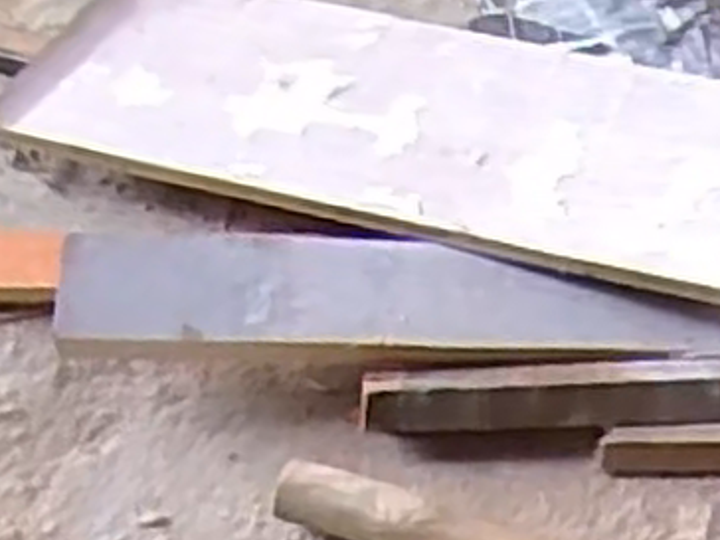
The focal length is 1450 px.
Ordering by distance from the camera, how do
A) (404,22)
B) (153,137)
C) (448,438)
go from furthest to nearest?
1. (404,22)
2. (153,137)
3. (448,438)

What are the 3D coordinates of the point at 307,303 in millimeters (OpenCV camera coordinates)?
(-24, 16, 679)

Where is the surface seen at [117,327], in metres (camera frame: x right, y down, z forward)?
(-0.110, 0.026, 0.678)

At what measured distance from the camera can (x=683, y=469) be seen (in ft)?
2.155

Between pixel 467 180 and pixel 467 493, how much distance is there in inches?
6.37

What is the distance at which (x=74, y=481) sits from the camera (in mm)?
691

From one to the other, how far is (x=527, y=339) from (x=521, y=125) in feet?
0.448

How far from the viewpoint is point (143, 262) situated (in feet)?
2.291

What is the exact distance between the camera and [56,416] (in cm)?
71.6

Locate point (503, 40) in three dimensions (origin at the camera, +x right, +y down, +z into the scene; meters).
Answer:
(0.082, -0.131, 0.824)

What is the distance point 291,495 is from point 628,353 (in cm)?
17.1

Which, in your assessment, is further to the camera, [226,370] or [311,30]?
[311,30]

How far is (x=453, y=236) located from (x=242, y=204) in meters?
0.122

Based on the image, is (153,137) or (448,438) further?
(153,137)

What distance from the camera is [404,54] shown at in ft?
2.686

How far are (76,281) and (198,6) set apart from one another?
230mm

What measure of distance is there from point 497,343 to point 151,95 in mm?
249

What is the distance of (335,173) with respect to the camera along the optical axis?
2.410 ft

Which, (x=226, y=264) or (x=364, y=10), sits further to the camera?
(x=364, y=10)

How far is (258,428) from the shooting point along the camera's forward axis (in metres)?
0.690

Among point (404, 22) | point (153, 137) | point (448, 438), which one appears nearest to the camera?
point (448, 438)

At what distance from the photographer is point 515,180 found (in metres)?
0.725

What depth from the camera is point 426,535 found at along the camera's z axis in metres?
0.620
